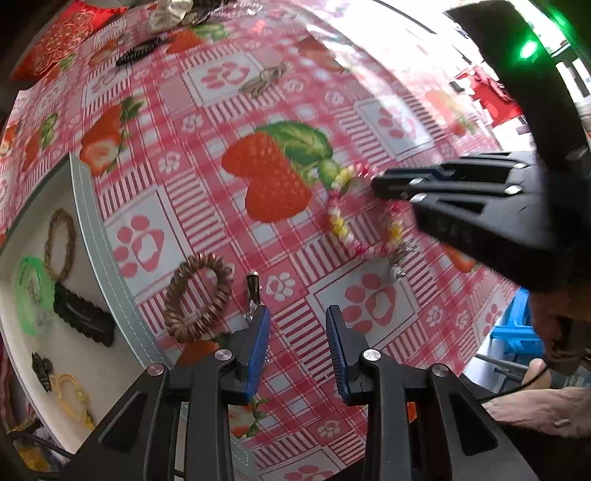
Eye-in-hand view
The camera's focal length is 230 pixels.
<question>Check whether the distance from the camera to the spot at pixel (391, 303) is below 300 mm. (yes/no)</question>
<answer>yes</answer>
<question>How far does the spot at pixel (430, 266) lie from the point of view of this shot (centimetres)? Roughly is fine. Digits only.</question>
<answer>17</answer>
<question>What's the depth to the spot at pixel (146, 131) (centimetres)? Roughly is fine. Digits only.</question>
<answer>14</answer>
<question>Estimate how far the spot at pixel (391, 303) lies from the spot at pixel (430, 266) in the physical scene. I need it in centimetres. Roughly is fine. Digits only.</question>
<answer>5</answer>
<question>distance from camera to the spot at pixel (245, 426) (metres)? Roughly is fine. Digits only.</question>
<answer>0.13</answer>
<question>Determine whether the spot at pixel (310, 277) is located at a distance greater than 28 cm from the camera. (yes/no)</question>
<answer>no</answer>
